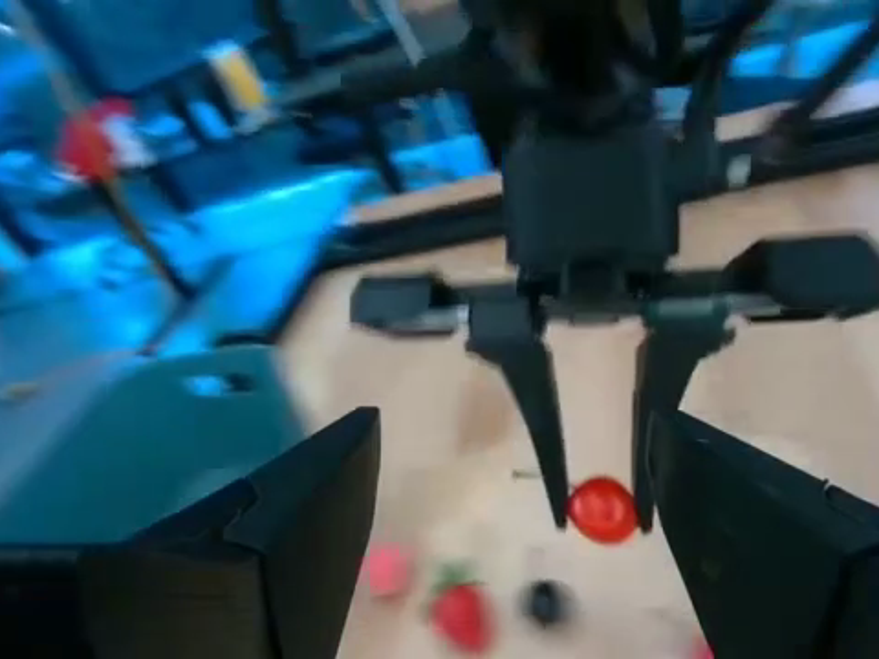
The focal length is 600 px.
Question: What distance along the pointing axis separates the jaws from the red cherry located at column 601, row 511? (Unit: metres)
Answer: 0.087 m.

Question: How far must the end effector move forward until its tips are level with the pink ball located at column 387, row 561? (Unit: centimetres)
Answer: 20.3 cm.

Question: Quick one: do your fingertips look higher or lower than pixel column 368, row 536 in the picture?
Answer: Higher.

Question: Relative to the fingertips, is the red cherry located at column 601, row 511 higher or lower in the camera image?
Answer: Lower.

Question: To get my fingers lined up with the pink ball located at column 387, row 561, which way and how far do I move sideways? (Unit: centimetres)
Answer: 5.8 cm left.

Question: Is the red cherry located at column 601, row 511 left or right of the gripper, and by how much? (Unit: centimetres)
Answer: 4.1 cm right.

